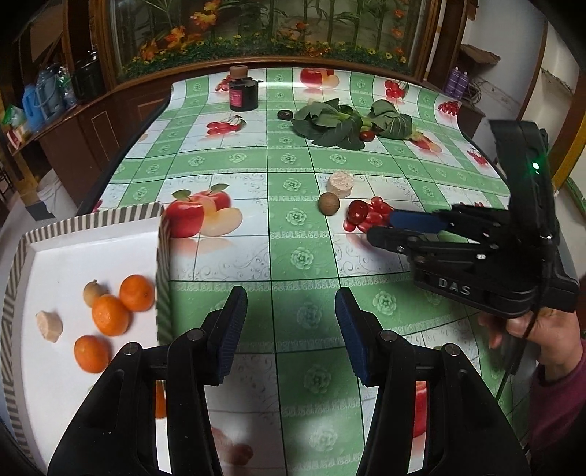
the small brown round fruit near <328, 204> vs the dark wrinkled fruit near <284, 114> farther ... the dark wrinkled fruit
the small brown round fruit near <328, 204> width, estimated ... 2.2cm
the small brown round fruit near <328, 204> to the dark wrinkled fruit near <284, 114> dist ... 22.7cm
